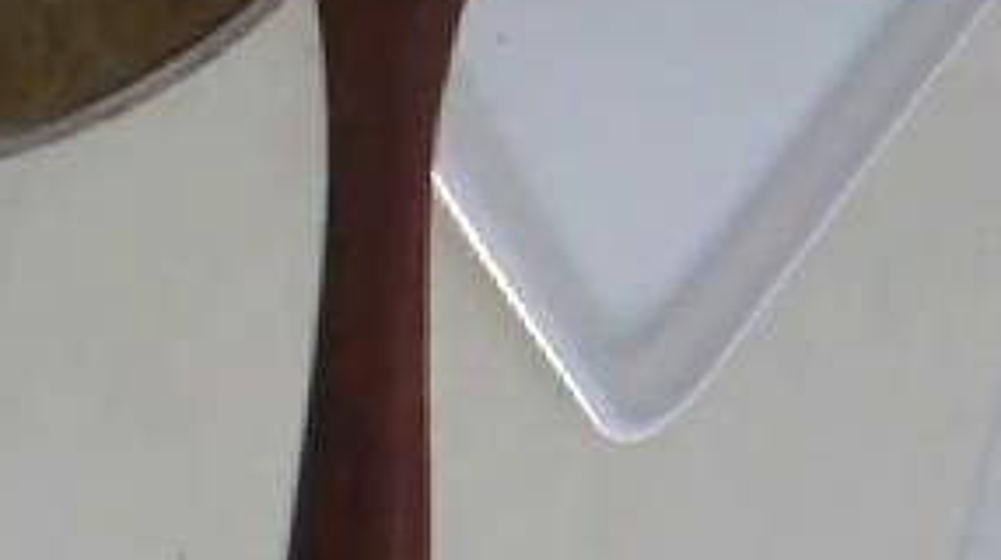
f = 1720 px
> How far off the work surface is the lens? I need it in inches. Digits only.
7.3
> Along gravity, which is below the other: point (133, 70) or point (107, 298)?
point (107, 298)
